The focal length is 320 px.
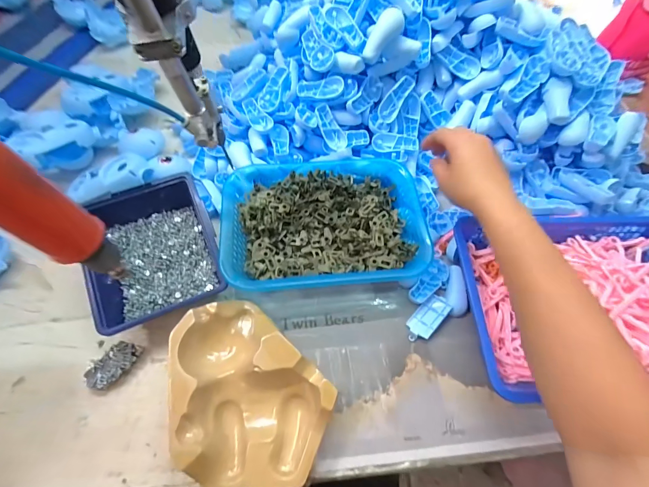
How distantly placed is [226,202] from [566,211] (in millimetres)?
447

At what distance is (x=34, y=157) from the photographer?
1.352 feet

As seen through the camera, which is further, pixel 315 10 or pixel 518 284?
pixel 315 10

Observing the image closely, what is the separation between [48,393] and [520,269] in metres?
0.52

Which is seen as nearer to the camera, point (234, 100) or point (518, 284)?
point (518, 284)

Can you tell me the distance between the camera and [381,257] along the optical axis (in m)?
0.40

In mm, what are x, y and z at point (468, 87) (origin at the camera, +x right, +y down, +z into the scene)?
(208, -226, 458)

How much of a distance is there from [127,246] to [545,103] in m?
0.57

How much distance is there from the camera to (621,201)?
447 millimetres

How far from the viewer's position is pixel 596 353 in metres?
0.24

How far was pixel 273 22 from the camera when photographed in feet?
1.74

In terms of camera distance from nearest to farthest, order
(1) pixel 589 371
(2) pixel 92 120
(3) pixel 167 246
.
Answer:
(1) pixel 589 371 < (3) pixel 167 246 < (2) pixel 92 120

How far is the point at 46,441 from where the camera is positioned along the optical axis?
0.34 meters

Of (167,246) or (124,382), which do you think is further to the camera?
(167,246)

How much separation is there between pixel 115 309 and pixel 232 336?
0.14m

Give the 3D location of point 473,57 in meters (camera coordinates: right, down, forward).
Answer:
(0.212, -0.265, 0.452)

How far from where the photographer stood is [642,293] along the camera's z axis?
0.37m

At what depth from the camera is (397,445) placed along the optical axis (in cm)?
34.2

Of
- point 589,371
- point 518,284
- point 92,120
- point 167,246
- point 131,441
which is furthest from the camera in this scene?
point 92,120

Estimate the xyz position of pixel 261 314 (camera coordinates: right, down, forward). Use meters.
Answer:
(-0.074, 0.084, 0.373)

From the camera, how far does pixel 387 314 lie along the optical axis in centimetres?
40.8

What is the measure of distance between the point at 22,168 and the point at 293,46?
0.43 metres

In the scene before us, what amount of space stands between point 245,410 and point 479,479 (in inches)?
36.75
